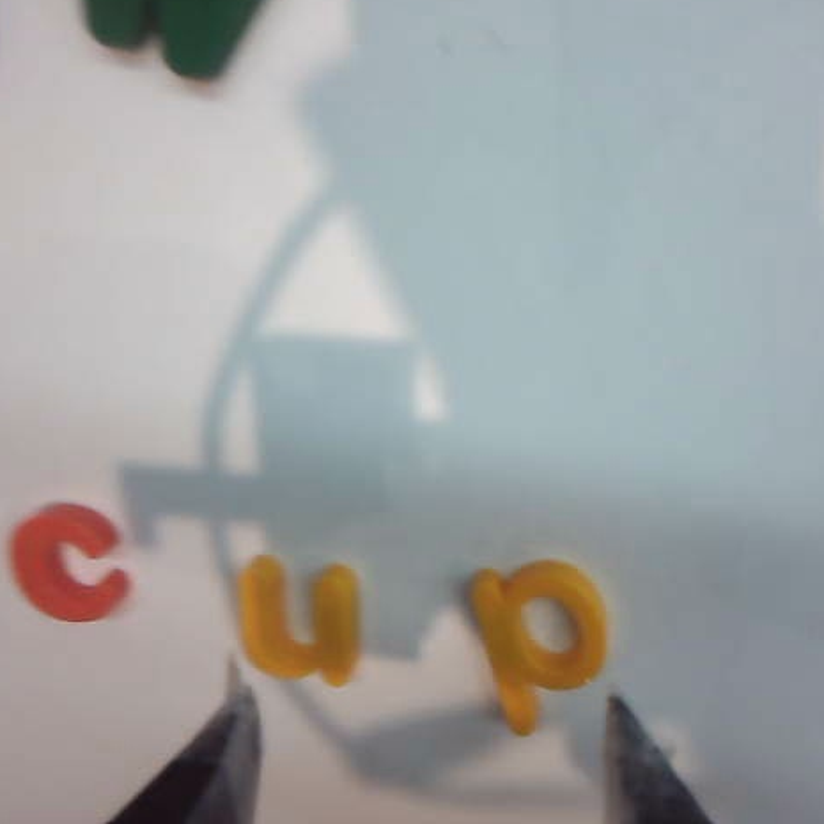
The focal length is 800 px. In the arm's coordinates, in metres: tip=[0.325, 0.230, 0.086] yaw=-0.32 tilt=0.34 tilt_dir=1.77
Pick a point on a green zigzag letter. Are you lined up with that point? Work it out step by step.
Green zigzag letter: pixel (199, 9)
Spot straight below the gripper: (506, 532)
Offset right in the image ~ -0.046 m
Offset up in the image ~ 0.085 m
Image right, in the arm's axes = (cos(yaw), sin(yaw)) = (cos(-0.32), sin(-0.32)) = (0.949, -0.315)
Image up, in the arm's axes = (-sin(yaw), cos(yaw)) = (0.315, 0.949)
Move = offset right * image right + offset up * image up = -0.046 * (0.949, -0.315) + 0.085 * (0.315, 0.949) = (-0.017, 0.095) m
Goal = tip + move = (0.325, 0.230) + (-0.017, 0.095) = (0.308, 0.325) m
Distance to move = sqrt((-0.017)**2 + 0.095**2) = 0.097 m
Lined up (within 0.02 m)? 0.097 >= 0.02, so no
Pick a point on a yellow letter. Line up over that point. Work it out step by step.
Yellow letter: pixel (521, 663)
Spot straight below the gripper: (506, 532)
Offset right in the image ~ 0.004 m
Offset up in the image ~ -0.025 m
Image right, in the arm's axes = (cos(yaw), sin(yaw)) = (cos(-0.32), sin(-0.32)) = (0.949, -0.315)
Image up, in the arm's axes = (-sin(yaw), cos(yaw)) = (0.315, 0.949)
Move = offset right * image right + offset up * image up = 0.004 * (0.949, -0.315) + (-0.025) * (0.315, 0.949) = (-0.004, -0.025) m
Goal = tip + move = (0.325, 0.230) + (-0.004, -0.025) = (0.321, 0.205) m
Distance to move = sqrt((-0.004)**2 + (-0.025)**2) = 0.025 m
Lined up before the move (within 0.02 m)? 0.025 >= 0.02, so no
